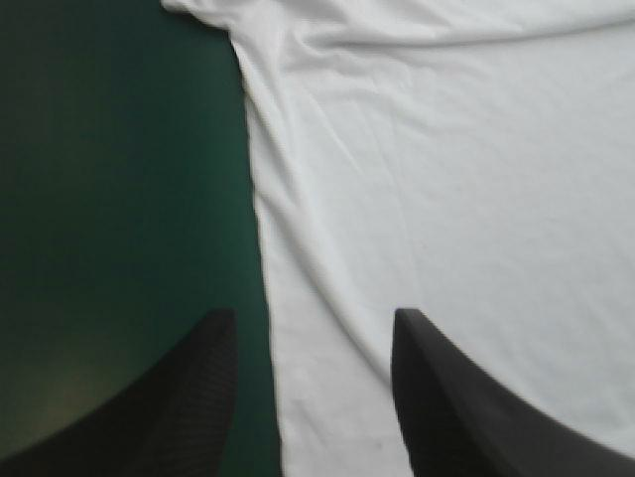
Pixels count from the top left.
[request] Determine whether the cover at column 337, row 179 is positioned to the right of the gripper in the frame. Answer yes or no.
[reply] yes
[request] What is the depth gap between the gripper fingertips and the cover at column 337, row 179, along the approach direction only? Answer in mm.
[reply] 250 mm
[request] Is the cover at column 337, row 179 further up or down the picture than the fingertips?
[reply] up
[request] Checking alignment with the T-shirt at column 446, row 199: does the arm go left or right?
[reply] right
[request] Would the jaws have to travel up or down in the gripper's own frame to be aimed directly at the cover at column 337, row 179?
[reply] down
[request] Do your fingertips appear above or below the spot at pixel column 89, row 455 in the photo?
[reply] above
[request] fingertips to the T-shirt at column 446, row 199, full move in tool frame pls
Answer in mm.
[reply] right 103 mm, down 51 mm and forward 254 mm
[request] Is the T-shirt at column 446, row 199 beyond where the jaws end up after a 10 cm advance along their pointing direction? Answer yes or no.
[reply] yes
